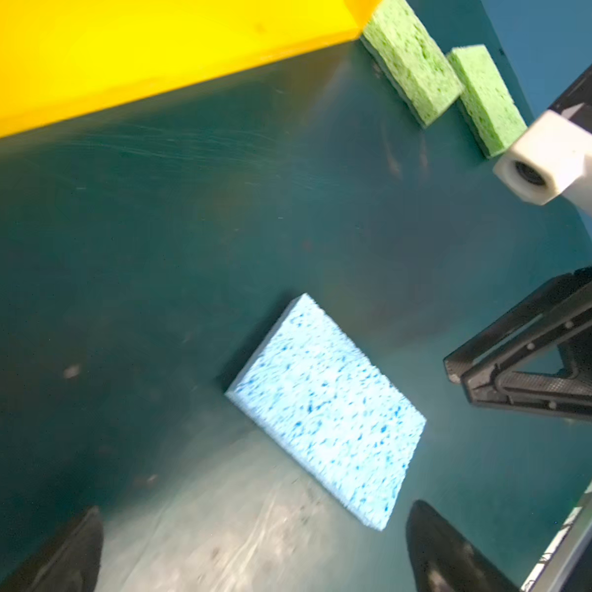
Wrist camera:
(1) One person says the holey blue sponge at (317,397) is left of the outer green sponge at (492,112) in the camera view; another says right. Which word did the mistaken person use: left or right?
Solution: Right
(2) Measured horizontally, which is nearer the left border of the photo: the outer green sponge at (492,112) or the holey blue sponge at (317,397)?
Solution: The holey blue sponge
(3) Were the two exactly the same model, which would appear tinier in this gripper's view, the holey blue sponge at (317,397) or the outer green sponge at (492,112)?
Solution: The outer green sponge
